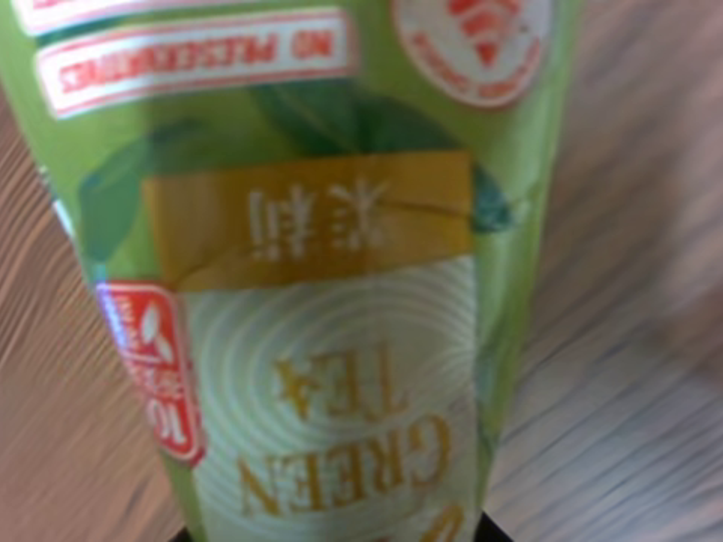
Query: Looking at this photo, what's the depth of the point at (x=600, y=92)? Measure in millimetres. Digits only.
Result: 136
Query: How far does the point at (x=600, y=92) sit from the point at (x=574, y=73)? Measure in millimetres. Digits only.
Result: 9
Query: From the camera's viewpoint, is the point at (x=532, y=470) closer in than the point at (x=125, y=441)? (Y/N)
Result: Y
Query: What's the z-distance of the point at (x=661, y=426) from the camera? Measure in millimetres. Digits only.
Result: 151
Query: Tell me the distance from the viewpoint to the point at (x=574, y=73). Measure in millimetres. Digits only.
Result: 136
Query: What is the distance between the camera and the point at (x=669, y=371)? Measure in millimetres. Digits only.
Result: 147
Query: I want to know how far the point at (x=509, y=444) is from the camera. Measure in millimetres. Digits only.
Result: 164
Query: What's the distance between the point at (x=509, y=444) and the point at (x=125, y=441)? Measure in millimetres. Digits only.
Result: 157
